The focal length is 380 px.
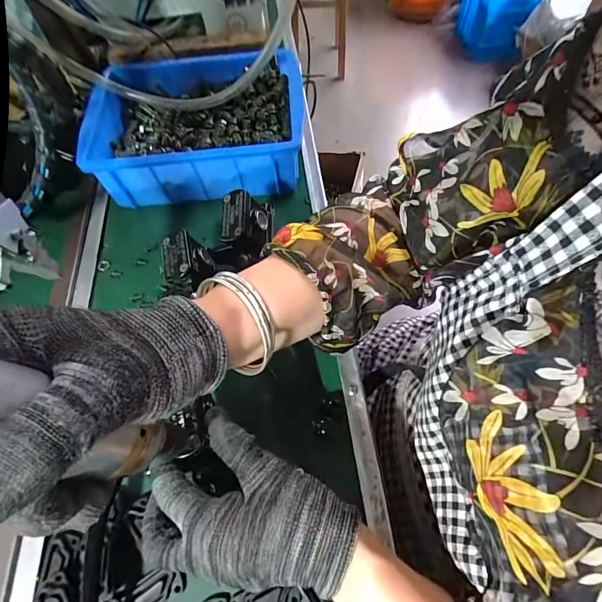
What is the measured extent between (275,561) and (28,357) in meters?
0.175

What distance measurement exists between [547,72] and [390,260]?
5.20 inches

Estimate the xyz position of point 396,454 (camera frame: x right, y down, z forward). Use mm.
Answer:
(88, 142, 350)

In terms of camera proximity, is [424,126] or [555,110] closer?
[555,110]

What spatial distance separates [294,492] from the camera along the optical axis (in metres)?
0.234

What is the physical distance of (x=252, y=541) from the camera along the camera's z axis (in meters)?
0.215

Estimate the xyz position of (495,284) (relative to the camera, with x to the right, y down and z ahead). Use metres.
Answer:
(0.111, -0.009, 0.216)

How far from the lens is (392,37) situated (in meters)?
1.458

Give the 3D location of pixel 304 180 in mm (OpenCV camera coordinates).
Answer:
(4, -145, 454)

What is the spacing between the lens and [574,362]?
172 millimetres

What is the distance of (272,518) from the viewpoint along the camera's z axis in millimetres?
221

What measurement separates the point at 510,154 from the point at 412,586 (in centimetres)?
24.5

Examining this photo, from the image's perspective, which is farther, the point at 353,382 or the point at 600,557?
the point at 353,382

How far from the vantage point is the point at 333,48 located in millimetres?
1871

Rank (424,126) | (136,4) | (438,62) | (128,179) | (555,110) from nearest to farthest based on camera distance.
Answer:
(555,110) < (128,179) < (136,4) < (438,62) < (424,126)

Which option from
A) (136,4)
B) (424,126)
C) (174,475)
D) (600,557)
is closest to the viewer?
(600,557)

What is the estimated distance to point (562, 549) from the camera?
6.13 inches

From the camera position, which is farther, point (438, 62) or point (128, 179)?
point (438, 62)

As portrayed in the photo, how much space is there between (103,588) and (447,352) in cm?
29.4

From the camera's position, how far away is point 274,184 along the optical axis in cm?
44.1

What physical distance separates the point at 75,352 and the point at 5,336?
0.092 feet

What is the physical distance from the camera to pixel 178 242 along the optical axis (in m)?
0.340

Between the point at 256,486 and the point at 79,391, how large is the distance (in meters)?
0.146
